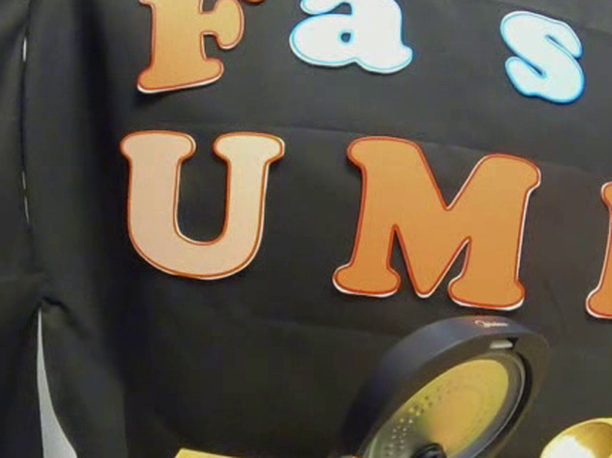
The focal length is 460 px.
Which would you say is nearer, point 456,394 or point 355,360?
point 456,394

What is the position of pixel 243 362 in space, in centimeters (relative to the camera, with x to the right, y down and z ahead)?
(-12.0, 30.1, 85.9)

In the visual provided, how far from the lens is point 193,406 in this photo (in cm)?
89.4

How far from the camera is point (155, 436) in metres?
0.947

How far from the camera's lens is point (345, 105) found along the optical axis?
0.825 meters

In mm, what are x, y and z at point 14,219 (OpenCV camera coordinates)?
(-611, -38, 820)

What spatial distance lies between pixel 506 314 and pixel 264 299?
0.471 meters

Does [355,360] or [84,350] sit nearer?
[355,360]

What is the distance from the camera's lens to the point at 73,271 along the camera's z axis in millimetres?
898

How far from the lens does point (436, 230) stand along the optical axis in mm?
804

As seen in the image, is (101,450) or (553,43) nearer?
(553,43)

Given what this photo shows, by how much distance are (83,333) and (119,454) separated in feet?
1.290

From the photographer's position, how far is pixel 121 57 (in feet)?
2.817

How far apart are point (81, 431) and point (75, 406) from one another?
85 mm

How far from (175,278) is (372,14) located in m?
0.735

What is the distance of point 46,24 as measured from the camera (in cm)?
85.2

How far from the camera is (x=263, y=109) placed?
834 mm
